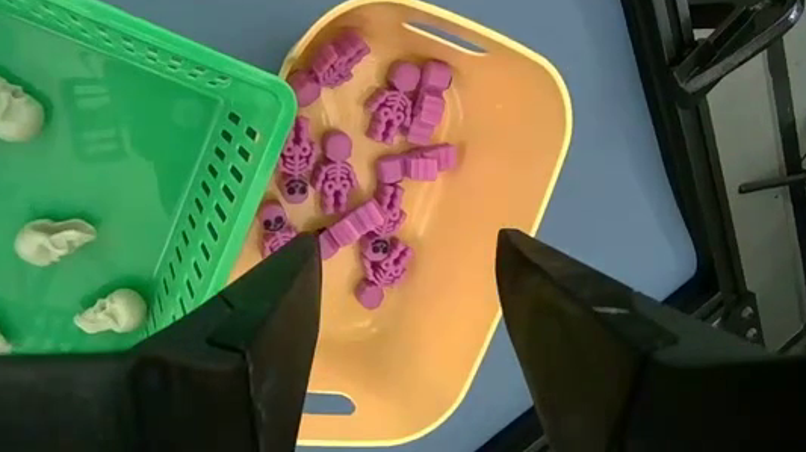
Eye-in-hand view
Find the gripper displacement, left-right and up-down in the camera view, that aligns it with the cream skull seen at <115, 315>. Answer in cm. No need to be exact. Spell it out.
left: ten centimetres / down: six centimetres
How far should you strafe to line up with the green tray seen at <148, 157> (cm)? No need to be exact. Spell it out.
left: nine centimetres
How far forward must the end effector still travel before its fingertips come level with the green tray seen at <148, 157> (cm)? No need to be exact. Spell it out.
eight centimetres
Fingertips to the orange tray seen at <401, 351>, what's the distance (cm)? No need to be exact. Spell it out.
thirteen centimetres
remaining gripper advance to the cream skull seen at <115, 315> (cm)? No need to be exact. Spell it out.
six centimetres
